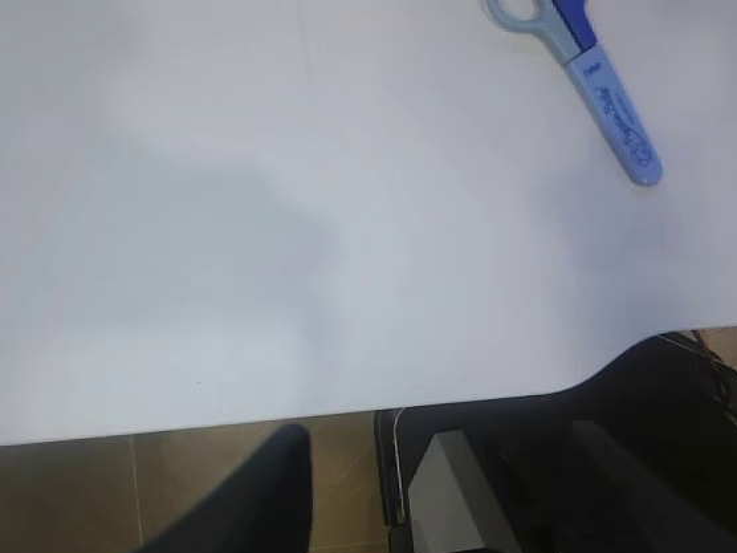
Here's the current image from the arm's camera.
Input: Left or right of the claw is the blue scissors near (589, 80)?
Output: Right.
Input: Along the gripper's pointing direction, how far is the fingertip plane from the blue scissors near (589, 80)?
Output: 214 mm.
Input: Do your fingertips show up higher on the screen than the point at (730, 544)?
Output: Yes.
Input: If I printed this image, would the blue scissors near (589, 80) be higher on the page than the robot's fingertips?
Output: Yes.
